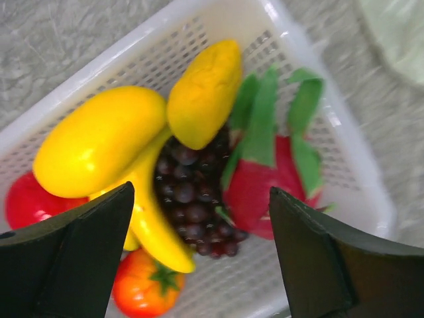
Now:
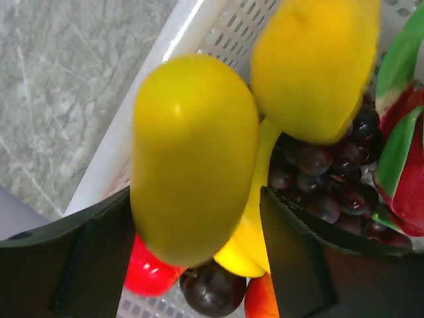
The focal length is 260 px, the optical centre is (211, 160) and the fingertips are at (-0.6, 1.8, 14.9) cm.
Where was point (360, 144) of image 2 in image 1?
[216, 155]
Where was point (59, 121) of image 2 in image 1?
[5, 83]
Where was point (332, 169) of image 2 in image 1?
[197, 166]
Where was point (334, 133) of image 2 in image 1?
[201, 144]
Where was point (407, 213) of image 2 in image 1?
[232, 206]
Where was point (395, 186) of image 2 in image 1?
[228, 185]
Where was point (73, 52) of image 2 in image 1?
[44, 38]
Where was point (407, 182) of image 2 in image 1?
[234, 183]
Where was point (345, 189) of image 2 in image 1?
[203, 182]
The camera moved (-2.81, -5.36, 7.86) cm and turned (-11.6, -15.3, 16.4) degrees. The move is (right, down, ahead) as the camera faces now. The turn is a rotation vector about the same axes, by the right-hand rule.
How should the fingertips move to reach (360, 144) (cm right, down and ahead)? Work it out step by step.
In image 1: (216, 155)
Lens distortion: small
Without the rotation = (216, 155) rotated by (11.6, 15.3, -16.4) degrees = (278, 89)
Shift in x = 278 - 360 = -82 px
Pixels from centre = 278 - 211 = 67 px
Depth = (focal length * move right - pixels from centre * move ahead) / shift = (260 * (-2.81) - 67 * 7.86) / (-82) = (-730.6 - 526.62) / (-82) = -1257.22 / (-82) = 15.3 cm
Right of the camera = (x - centre x) * depth / focal length = (360 - 211) * 15.3 / 260 = 8.8 cm
Down from the camera = (y - centre y) * depth / focal length = (144 - 160) * 15.3 / 260 = -0.9 cm
Offset = (right, down, depth) - fingertips = (8.8, -0.9, 15.3) - (-0.6, 1.8, 14.9) = (9.4, -2.7, 0.4) cm
If I closed now, would that point be between the fingertips? no
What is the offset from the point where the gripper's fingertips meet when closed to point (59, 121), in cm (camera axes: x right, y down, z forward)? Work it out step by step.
In image 1: (5, 83)
Lens distortion: small
Without the rotation = (5, 83) rotated by (11.6, 15.3, -16.4) degrees = (74, 88)
Shift in y = 88 - 121 = -33 px
Pixels from centre = 88 - 160 = -72 px
Depth = (focal length * move down - pixels from centre * move ahead) / shift = (260 * (-5.36) - (-72) * 7.86) / (-33) = (-1393.6 - (-565.92)) / (-33) = -827.68 / (-33) = 25.1 cm
Right of the camera ≈ -14.9 cm
Down from the camera ≈ -3.8 cm
Offset = (right, down, depth) - fingertips = (-14.9, -3.8, 25.1) - (-0.6, 1.8, 14.9) = (-14.3, -5.6, 10.2) cm
If I closed now, would that point be between the fingertips? no
